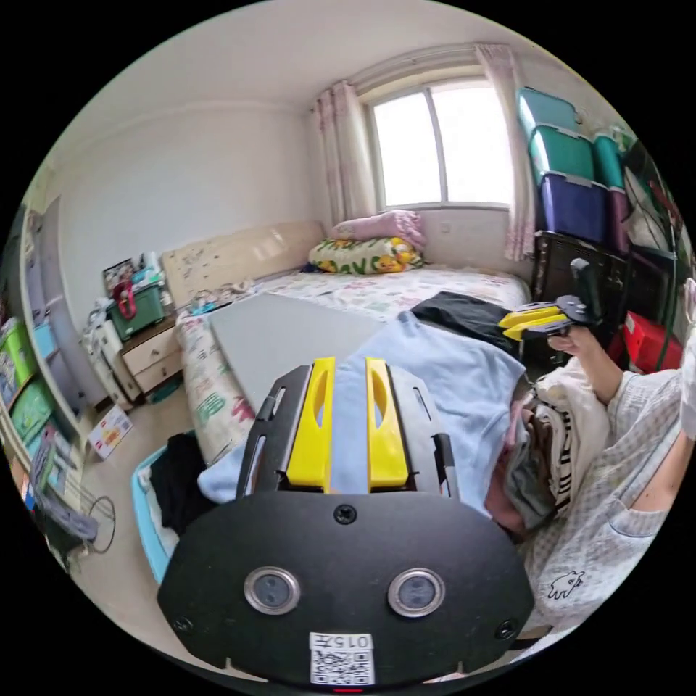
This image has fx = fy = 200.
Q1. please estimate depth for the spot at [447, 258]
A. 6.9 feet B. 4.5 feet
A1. A

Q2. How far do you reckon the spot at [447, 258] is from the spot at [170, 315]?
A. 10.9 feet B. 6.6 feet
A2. A

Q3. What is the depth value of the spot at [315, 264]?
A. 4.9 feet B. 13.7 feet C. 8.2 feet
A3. C

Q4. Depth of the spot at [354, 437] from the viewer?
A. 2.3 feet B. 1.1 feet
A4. B

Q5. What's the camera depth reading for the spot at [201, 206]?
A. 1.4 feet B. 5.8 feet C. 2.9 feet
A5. B

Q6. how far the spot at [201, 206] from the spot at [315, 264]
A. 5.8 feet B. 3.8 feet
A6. A

